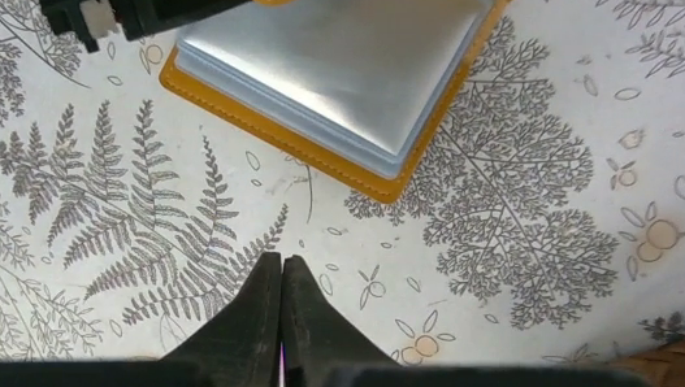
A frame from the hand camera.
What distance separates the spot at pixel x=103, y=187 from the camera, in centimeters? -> 24 centimeters
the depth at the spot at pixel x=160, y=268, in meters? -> 0.24 meters
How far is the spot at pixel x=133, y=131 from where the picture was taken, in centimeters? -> 23 centimeters
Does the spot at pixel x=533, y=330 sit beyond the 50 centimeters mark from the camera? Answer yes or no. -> no
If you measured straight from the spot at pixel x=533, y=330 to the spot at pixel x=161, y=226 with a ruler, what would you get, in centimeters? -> 16 centimeters
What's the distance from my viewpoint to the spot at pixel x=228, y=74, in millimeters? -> 190 millimeters
